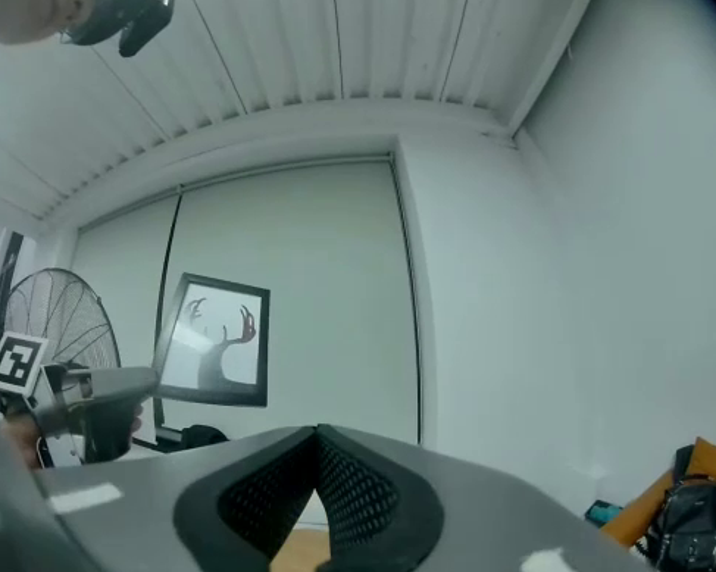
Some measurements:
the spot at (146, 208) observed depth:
1.45 metres
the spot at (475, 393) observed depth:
0.98 metres
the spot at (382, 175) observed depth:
1.57 metres
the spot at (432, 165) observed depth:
1.39 metres
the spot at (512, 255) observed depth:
1.23 metres
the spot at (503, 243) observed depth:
1.25 metres
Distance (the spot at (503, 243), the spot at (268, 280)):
1.42 metres
